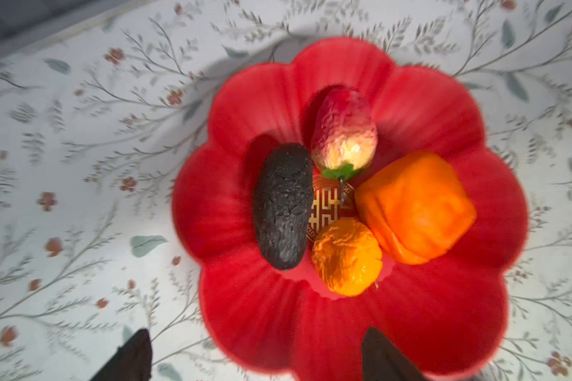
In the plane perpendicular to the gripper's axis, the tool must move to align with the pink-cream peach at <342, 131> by 68 mm right and 29 mm up.
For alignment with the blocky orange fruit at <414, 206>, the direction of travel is right.
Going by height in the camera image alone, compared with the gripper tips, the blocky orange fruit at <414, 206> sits higher.
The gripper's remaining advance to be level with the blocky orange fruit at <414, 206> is 95 mm.
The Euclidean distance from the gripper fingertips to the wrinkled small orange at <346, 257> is 117 mm.
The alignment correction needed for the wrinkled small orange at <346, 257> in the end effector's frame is 65 mm right and 40 mm down.
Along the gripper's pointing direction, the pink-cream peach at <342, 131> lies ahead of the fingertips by 142 mm.
